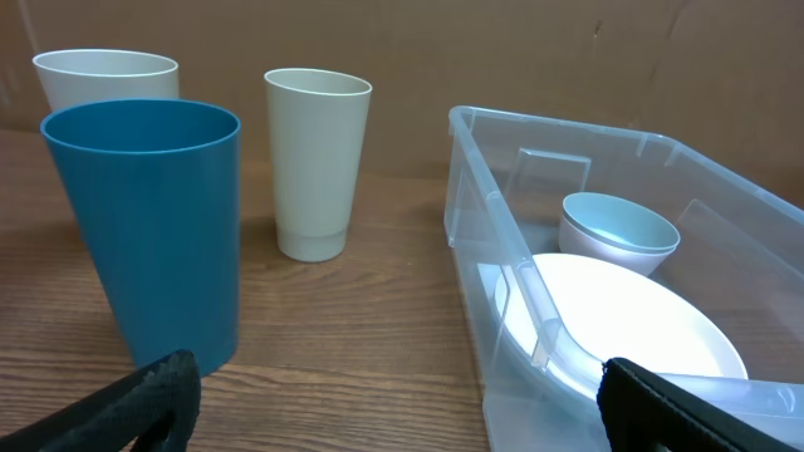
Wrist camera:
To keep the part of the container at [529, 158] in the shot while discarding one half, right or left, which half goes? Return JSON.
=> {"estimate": "left"}
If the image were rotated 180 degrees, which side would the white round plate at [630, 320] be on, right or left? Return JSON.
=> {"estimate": "left"}
